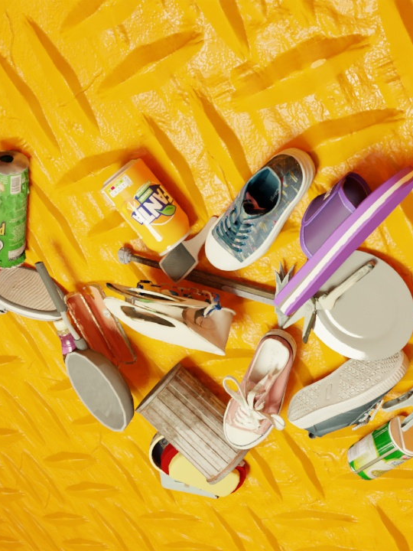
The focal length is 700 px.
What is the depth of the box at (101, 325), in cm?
134.1
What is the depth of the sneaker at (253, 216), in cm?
99.6
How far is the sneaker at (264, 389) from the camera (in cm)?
115.1
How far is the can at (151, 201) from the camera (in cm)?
108.8
